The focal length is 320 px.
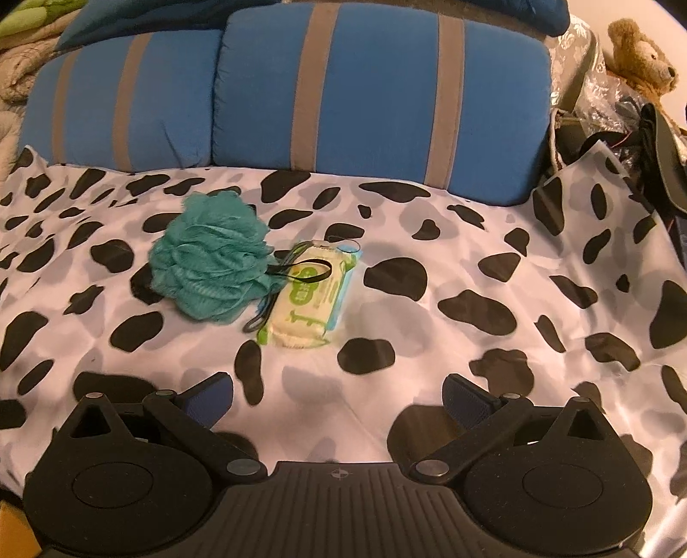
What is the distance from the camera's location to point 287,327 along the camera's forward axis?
0.907 ft

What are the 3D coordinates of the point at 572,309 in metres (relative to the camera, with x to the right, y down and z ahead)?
(0.285, 0.013, 0.318)

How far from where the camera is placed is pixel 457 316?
1.021ft

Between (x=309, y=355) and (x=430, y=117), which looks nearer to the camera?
(x=309, y=355)

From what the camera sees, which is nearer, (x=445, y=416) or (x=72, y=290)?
(x=445, y=416)

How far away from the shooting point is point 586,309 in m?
0.315

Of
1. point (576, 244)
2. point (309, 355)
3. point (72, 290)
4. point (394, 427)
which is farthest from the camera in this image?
point (576, 244)

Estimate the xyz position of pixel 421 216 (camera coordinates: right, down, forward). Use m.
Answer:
(0.110, -0.109, 0.409)

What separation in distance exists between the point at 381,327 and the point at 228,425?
15.4 centimetres

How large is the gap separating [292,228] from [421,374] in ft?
0.860

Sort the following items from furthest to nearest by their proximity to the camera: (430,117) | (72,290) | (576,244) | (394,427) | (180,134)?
(180,134), (430,117), (576,244), (72,290), (394,427)

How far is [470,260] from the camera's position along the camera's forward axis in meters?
0.363

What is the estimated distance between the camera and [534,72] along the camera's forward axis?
361 mm

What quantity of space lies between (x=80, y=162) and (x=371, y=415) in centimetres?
77.2

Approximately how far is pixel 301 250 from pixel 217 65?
0.440 m

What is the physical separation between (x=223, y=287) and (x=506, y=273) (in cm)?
31.9

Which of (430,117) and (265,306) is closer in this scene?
(265,306)

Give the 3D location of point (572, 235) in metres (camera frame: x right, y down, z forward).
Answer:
(0.348, -0.095, 0.380)

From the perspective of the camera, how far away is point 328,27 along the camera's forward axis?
38.4 centimetres

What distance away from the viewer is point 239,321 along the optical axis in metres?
0.297

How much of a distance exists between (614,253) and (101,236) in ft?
2.338

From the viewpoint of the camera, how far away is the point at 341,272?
1.006 ft

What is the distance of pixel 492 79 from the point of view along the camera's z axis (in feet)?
1.245
